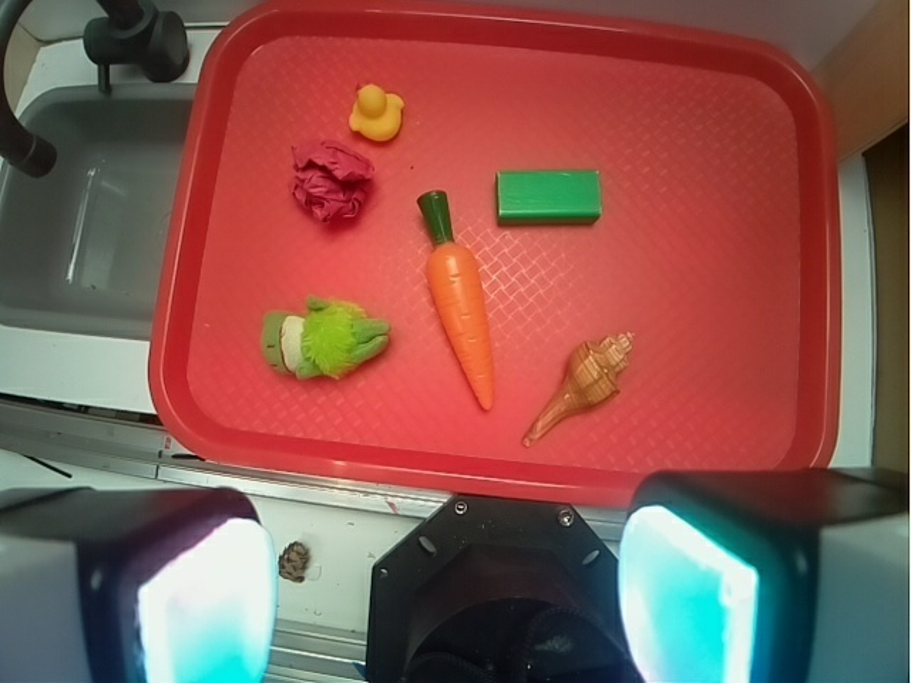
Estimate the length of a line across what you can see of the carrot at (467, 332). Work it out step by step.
Physical size ≈ 13.4 cm
Edges: (432, 193), (487, 411)
Apparent size = sqrt((487 - 432)^2 + (411 - 193)^2) = 225 px
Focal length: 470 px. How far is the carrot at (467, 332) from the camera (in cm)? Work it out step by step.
Distance = focal length * physical size / apparent size = 470 * 13.4 / 225 = 28.0 cm
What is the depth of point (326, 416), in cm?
29.2
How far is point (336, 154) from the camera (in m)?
0.277
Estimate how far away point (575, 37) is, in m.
0.300
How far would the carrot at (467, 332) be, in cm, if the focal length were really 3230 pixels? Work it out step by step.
Distance = focal length * physical size / apparent size = 3230 * 13.4 / 225 = 192.4 cm
